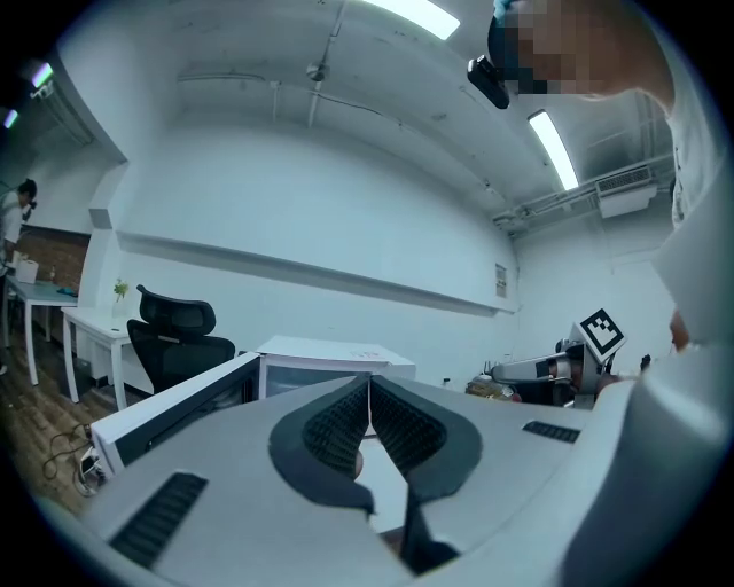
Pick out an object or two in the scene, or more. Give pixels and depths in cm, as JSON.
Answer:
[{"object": "microwave", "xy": [327, 366], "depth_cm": 41.5}]

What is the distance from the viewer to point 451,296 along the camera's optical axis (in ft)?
6.282

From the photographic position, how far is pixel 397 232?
1.698 meters

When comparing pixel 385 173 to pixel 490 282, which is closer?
pixel 385 173

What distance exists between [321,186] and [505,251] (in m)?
3.140

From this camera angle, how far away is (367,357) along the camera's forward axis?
1.613 ft

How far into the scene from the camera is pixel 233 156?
1.118 metres

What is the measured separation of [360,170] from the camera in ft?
5.254

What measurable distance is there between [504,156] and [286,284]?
2979 mm

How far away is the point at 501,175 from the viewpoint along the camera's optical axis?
1818 mm

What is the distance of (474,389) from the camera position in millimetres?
2029

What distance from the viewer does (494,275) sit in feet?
7.741

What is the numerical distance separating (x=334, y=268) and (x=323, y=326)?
51.2cm

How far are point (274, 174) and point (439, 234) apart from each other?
6.100ft

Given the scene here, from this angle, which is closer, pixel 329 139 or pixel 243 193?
pixel 243 193

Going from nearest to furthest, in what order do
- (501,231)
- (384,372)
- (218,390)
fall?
(218,390) → (384,372) → (501,231)

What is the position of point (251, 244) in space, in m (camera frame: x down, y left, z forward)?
(-0.377, 0.887, 1.184)

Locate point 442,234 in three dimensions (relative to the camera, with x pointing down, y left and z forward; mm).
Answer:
(-715, -924, 1951)
